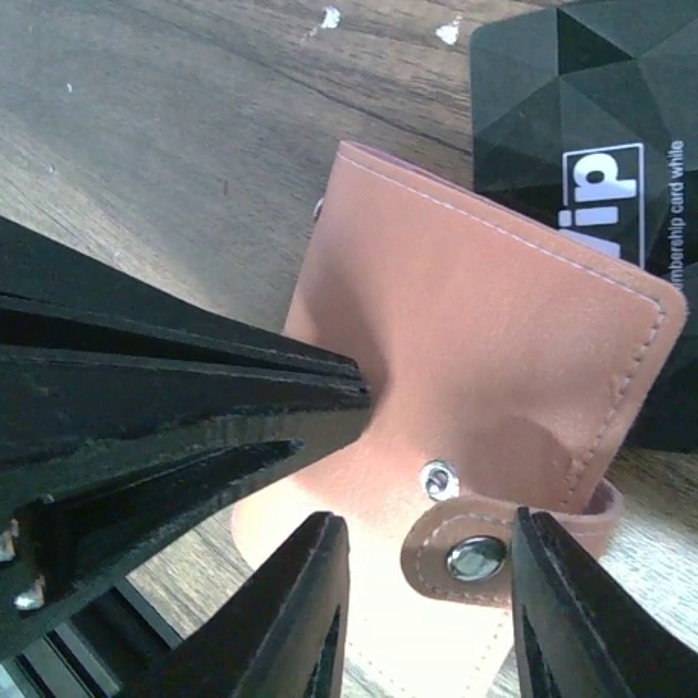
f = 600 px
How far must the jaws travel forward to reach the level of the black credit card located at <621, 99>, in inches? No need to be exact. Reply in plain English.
The approach depth from the fingertips to the black credit card located at <621, 99> is about 2 in.
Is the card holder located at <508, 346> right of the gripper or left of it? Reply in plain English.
To center on the card holder located at <508, 346>, the arm must translate right.
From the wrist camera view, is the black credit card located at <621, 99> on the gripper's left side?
No
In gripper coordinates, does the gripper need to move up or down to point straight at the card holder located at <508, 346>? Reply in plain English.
In gripper coordinates, the vertical direction toward the card holder located at <508, 346> is up.
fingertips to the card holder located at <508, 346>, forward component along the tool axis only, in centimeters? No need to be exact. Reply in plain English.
Along where the gripper points, the separation between its tips and the card holder located at <508, 346> is 2 cm.
